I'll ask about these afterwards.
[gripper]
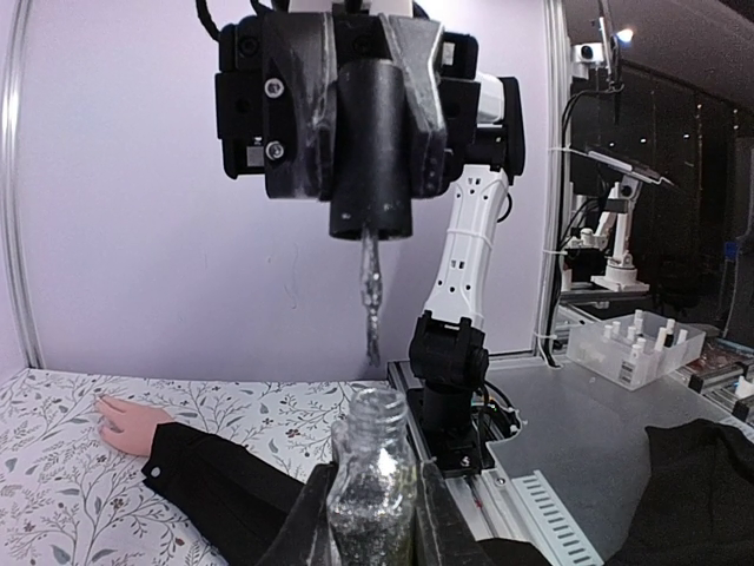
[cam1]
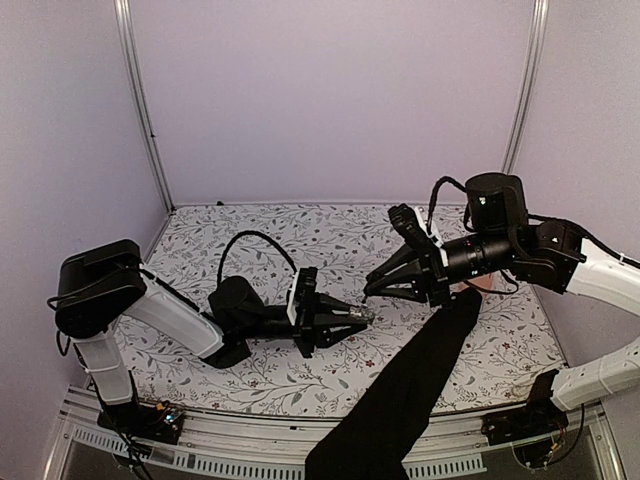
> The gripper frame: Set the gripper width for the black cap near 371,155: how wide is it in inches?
0.5 inches
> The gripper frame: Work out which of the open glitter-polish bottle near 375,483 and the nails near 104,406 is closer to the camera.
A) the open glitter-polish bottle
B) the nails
A)
